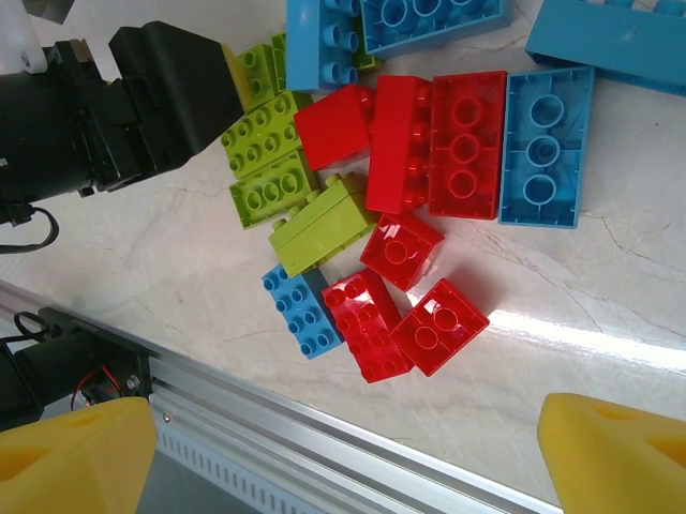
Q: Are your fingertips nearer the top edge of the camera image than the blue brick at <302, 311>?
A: No.
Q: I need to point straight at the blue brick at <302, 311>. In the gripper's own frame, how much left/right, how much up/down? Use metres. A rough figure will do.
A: Left by 0.02 m, down by 0.08 m.
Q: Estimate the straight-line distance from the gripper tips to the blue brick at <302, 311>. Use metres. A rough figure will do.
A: 0.18 m.
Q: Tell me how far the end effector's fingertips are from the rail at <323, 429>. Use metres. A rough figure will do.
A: 0.24 m.
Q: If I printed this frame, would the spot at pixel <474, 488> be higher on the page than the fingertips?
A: No.
